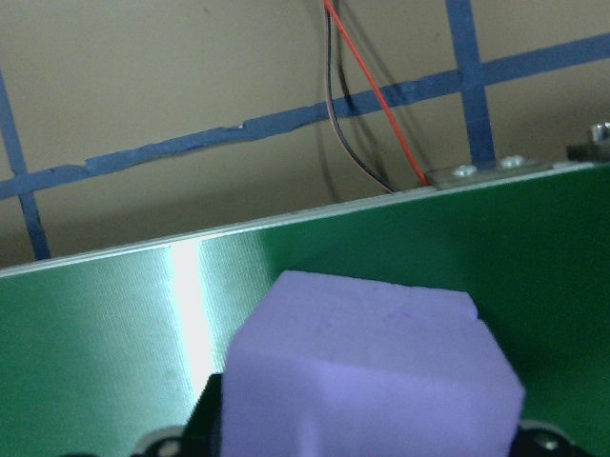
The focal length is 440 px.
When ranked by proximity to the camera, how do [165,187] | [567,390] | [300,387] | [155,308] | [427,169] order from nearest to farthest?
[300,387], [567,390], [155,308], [427,169], [165,187]

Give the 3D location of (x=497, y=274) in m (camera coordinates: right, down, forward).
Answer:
(0.059, 0.015, 0.138)

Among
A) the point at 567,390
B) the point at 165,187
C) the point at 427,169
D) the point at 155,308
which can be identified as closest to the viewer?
the point at 567,390

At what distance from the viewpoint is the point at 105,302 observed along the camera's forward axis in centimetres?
16.7

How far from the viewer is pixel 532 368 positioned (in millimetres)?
141

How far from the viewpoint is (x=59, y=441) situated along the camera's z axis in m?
0.181

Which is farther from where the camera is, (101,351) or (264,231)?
(101,351)

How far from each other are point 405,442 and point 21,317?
0.512 feet

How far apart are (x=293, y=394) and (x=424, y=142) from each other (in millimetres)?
138

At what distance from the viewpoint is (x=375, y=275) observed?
0.476 feet

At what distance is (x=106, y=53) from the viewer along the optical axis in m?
0.222

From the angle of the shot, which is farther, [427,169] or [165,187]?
[165,187]

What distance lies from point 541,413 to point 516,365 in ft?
0.062

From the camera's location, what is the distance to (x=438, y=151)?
0.661 feet

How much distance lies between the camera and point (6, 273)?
0.174 metres

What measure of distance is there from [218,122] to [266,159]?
0.030 m

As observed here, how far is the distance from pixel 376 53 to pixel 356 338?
14.0 cm

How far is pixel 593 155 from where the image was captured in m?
0.131

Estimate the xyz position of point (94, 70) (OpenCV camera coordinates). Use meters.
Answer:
(-0.109, -0.080, 0.225)

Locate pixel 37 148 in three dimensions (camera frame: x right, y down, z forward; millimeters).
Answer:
(-147, -43, 238)

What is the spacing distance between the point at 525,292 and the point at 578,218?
2.7 centimetres

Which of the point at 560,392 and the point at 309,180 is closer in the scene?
the point at 560,392

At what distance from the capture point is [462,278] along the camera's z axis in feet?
0.460
